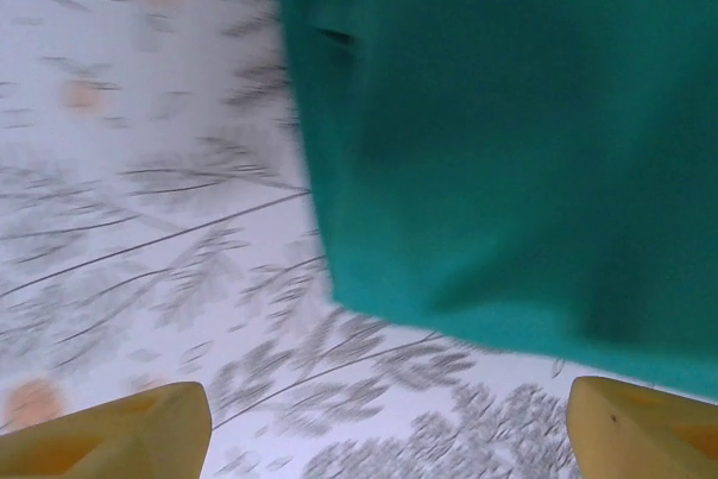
1. how far do my fingers have to go to hit the teal t-shirt at (529,112), each way
A rough figure will do. Tell me briefly.
I'd say 37 mm to the right, 47 mm up and 52 mm forward.
